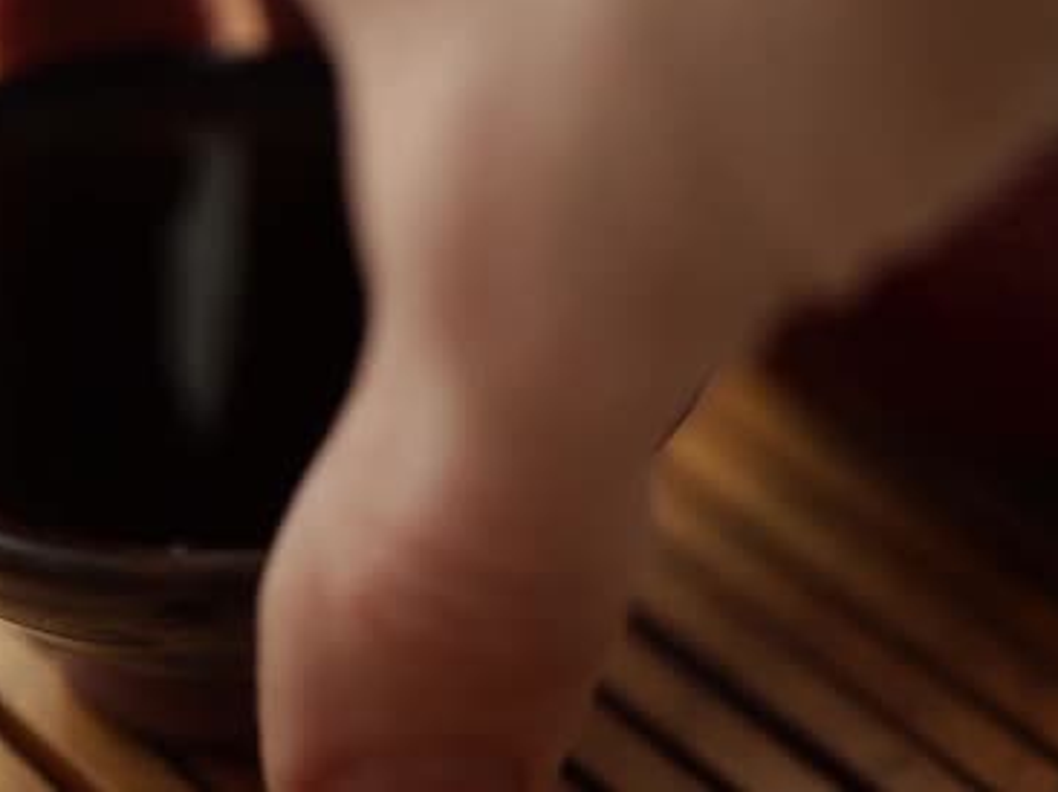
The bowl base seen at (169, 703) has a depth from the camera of 25.2cm.
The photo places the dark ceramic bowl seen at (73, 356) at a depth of 28.4cm.
